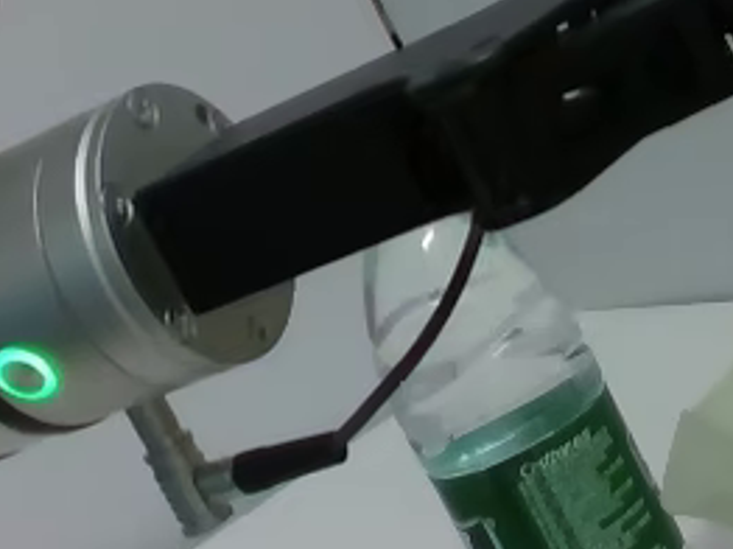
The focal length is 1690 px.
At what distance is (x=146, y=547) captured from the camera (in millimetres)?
893

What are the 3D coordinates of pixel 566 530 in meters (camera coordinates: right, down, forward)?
(0.057, 0.073, 0.487)

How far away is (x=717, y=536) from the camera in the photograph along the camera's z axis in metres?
0.583

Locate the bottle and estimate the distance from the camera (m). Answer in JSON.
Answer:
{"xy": [552, 519], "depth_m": 0.487}

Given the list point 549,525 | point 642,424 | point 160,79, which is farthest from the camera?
point 160,79

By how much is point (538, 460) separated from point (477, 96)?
0.224 meters

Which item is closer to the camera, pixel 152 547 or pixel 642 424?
pixel 642 424

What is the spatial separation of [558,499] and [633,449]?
33mm

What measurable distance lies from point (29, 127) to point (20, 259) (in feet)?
1.837

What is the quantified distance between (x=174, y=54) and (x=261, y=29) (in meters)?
0.051

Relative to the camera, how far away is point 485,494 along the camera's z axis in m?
0.490

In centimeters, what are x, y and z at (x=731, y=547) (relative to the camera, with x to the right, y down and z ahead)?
(12.1, 9.0, 56.8)

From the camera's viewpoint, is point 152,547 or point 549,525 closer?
point 549,525

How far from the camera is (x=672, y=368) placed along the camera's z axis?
771mm

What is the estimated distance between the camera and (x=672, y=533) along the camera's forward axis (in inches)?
19.93

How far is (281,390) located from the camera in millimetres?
923

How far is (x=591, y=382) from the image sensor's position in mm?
494

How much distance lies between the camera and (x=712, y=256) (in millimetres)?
820
